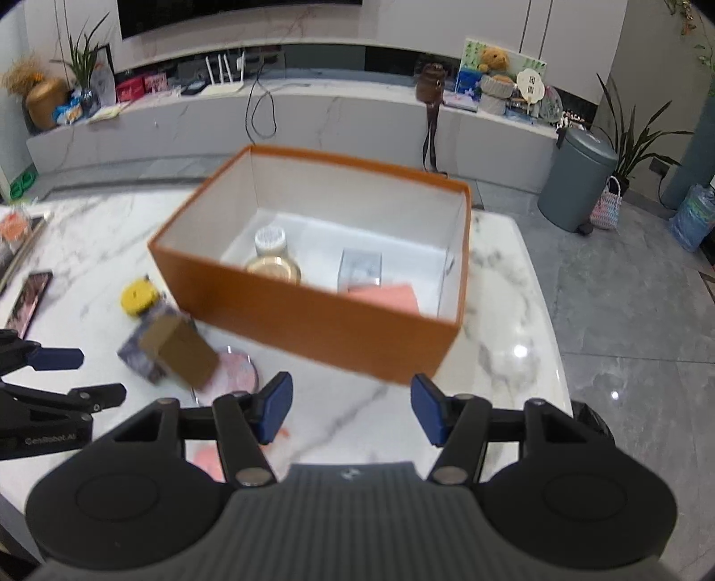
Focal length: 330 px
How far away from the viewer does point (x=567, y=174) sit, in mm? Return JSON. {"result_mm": 1061}
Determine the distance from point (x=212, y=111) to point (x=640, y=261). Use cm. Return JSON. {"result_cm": 208.3}
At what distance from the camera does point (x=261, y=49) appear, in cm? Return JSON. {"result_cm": 118.8}
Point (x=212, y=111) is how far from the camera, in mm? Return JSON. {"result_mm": 1209}
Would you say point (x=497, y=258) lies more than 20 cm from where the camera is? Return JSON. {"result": true}
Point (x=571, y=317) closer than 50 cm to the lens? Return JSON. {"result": false}
